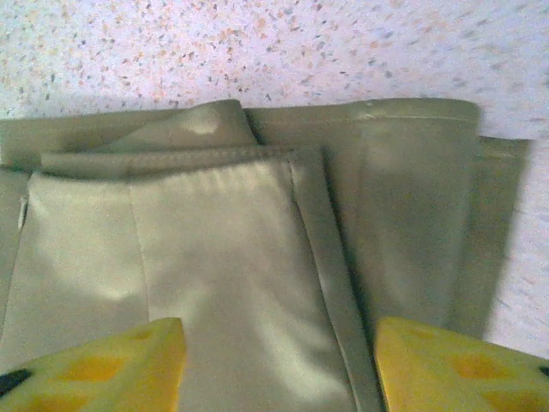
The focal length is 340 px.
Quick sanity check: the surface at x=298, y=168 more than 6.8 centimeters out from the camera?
yes

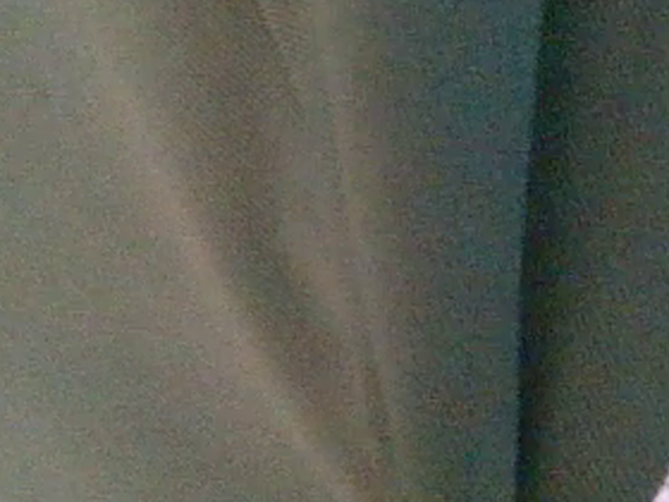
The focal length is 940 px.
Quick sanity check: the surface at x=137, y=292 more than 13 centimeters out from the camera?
yes

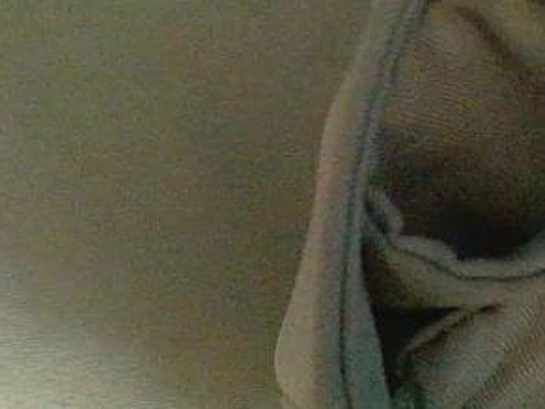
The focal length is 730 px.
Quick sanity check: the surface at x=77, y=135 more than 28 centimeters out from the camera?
no

